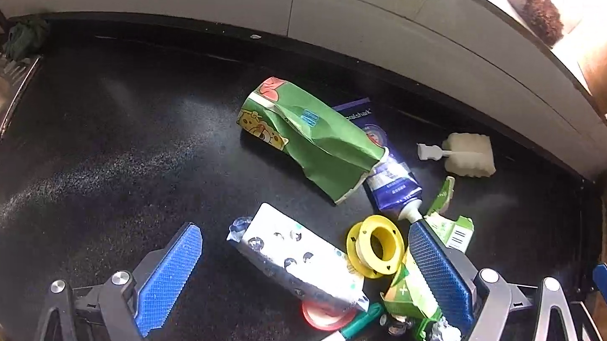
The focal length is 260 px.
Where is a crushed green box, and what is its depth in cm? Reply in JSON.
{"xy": [306, 139], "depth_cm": 21.7}
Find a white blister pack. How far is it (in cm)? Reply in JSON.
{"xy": [302, 265], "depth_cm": 18.3}
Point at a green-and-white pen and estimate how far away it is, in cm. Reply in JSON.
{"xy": [335, 340], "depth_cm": 18.6}
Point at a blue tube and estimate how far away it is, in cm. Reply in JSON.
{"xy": [390, 181], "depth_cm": 24.9}
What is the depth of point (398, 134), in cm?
28.7
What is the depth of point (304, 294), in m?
0.187
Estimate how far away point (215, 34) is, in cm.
25.6
